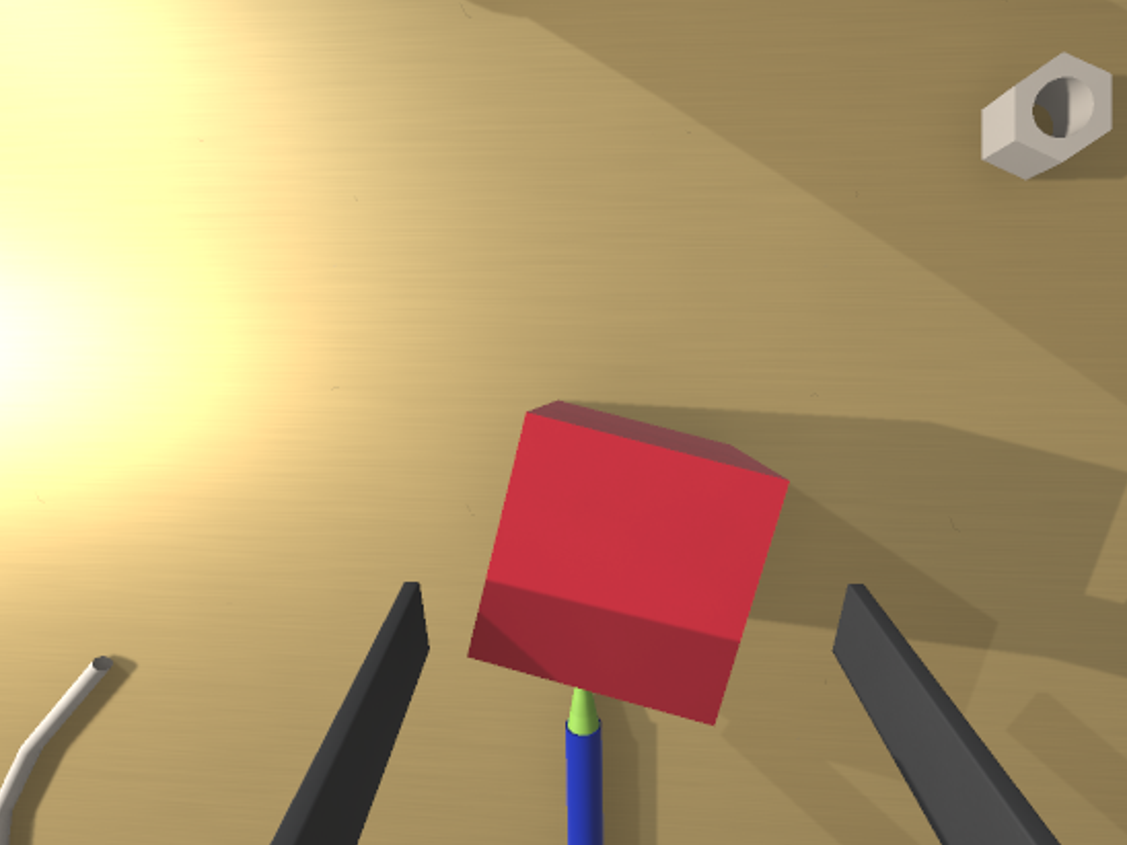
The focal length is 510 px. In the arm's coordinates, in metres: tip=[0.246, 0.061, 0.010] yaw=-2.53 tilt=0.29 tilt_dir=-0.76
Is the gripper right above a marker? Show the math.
Marker: at (585, 811)
Going straight down, the gripper lands at: (627, 536)
Error right in the picture ~ -0.014 m
Error up in the picture ~ -0.093 m
Picture right, in the arm's axes = (cos(yaw), sin(yaw)) = (cos(-2.53), sin(-2.53)) = (-0.819, -0.574)
Picture up, in the arm's axes = (-sin(yaw), cos(yaw)) = (0.574, -0.819)
Move = error right * picture right + error up * picture up = -0.014 * (-0.819, -0.574) + (-0.093) * (0.574, -0.819) = (-0.042, 0.084) m
Goal = tip + move = (0.246, 0.061) + (-0.042, 0.084) = (0.204, 0.145) m
Distance to move = sqrt((-0.042)**2 + 0.084**2) = 0.094 m
Lined up (within 0.02 m)? 0.094 >= 0.02, so no
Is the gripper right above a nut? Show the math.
Nut: at (1068, 109)
Going straight down, the gripper lands at: (627, 536)
Error right in the picture ~ 0.129 m
Error up in the picture ~ 0.135 m
Picture right, in the arm's axes = (cos(yaw), sin(yaw)) = (cos(-2.53), sin(-2.53)) = (-0.819, -0.574)
Picture up, in the arm's axes = (-sin(yaw), cos(yaw)) = (0.574, -0.819)
Move = error right * picture right + error up * picture up = 0.129 * (-0.819, -0.574) + 0.135 * (0.574, -0.819) = (-0.028, -0.185) m
Goal = tip + move = (0.246, 0.061) + (-0.028, -0.185) = (0.218, -0.124) m
Distance to move = sqrt((-0.028)**2 + (-0.185)**2) = 0.187 m
Lined up (within 0.02 m)? 0.187 >= 0.02, so no
